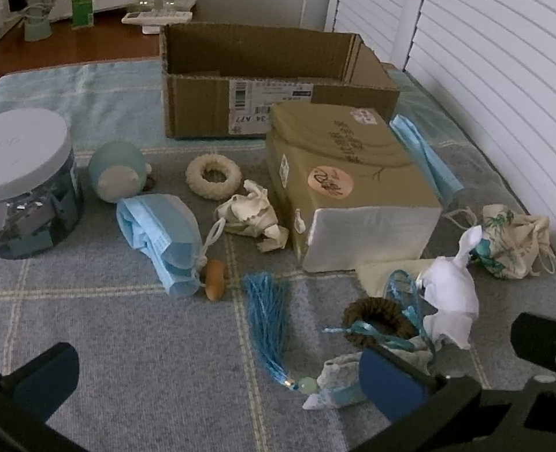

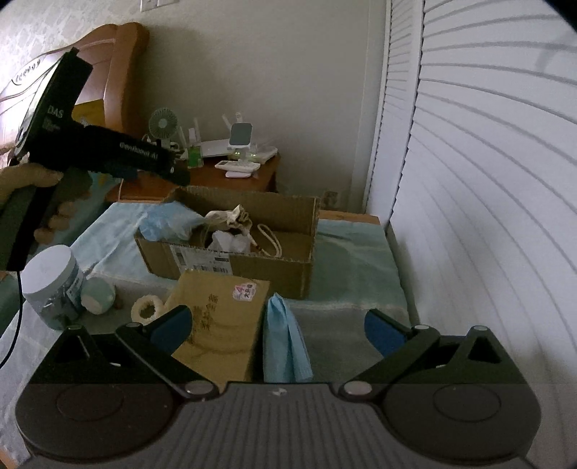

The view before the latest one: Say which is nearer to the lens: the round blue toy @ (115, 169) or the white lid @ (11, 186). white lid
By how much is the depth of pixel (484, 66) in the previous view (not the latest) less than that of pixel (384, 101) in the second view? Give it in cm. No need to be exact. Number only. 25
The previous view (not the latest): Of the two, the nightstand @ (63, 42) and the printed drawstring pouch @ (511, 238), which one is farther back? nightstand
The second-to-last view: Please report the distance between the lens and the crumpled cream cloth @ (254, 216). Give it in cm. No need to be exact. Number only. 30
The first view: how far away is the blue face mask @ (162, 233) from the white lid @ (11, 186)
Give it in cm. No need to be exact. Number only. 10
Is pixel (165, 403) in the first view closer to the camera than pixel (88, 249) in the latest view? yep
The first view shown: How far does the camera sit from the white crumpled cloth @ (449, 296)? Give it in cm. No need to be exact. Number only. 26
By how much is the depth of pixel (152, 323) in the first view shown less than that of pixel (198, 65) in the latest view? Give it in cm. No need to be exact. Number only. 54
